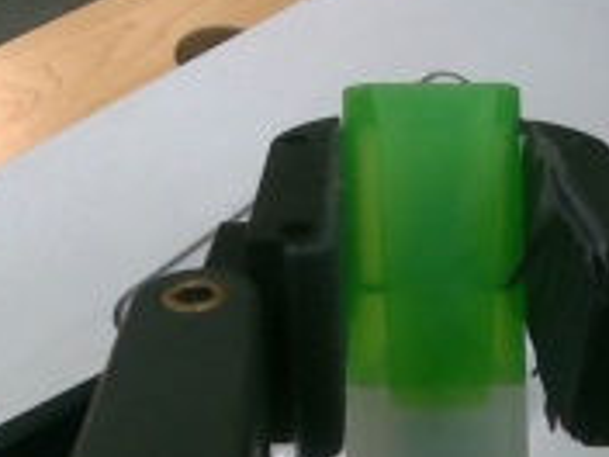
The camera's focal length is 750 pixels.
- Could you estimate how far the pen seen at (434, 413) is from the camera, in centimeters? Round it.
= 8
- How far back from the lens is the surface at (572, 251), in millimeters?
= 78
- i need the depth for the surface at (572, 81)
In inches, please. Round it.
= 15
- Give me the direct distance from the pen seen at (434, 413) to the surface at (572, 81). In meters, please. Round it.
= 0.35
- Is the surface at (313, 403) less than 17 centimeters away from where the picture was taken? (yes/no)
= Yes
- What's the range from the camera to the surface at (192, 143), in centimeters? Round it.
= 35
